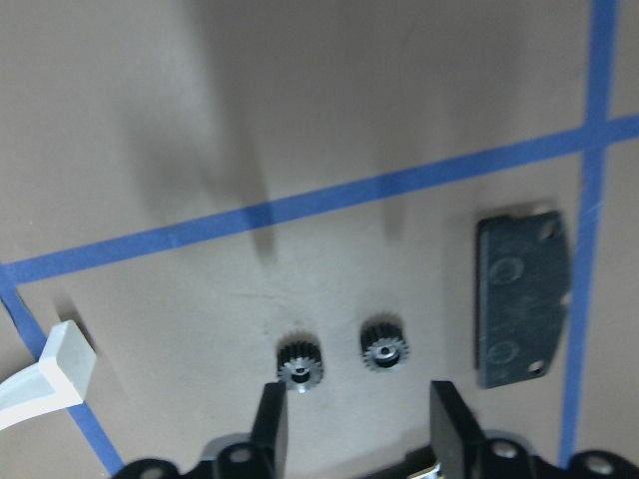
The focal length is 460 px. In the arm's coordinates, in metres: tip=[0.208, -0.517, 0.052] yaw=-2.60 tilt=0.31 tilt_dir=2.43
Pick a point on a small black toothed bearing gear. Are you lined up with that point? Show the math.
Small black toothed bearing gear: at (384, 348)
Spot straight below the gripper: (337, 319)
Gap right in the picture ≈ 0.021 m
Gap up in the picture ≈ -0.015 m
Picture right, in the arm's axes = (cos(yaw), sin(yaw)) = (cos(-2.60), sin(-2.60)) = (-0.857, -0.516)
Picture up, in the arm's axes = (-sin(yaw), cos(yaw)) = (0.516, -0.857)
Move = gap right × picture right + gap up × picture up = 0.021 × (-0.857, -0.516) + (-0.015) × (0.516, -0.857) = (-0.026, 0.002) m
New position = tip + move = (0.208, -0.517) + (-0.026, 0.002) = (0.182, -0.515) m
Distance to move = √((-0.026)² + 0.002²) = 0.026 m
Lined up (within 0.02 m)? 0.026 ≥ 0.02, so no
